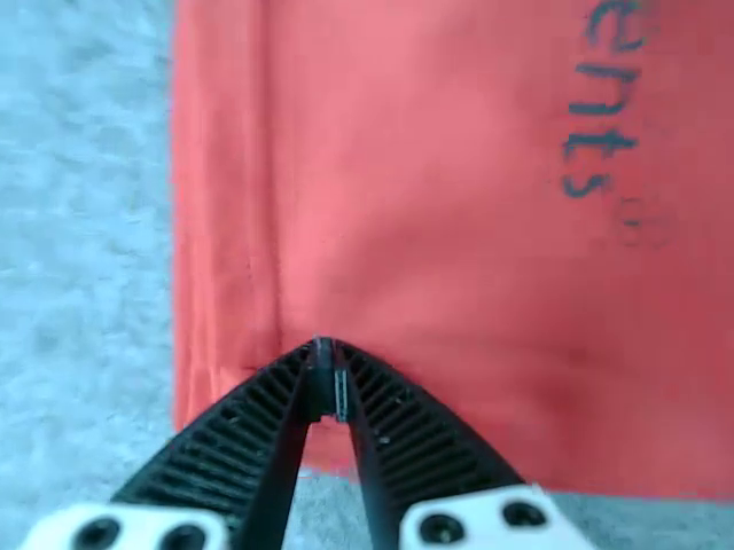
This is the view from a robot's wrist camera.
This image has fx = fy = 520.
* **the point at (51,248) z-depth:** 12.9 centimetres
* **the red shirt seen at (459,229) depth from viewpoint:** 11.9 centimetres
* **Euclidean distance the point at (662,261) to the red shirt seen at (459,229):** 4.7 centimetres
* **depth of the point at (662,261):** 12.0 centimetres
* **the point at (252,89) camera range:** 11.6 centimetres
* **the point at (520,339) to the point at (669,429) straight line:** 4.5 centimetres
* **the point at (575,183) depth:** 11.6 centimetres
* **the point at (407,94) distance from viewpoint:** 11.3 centimetres
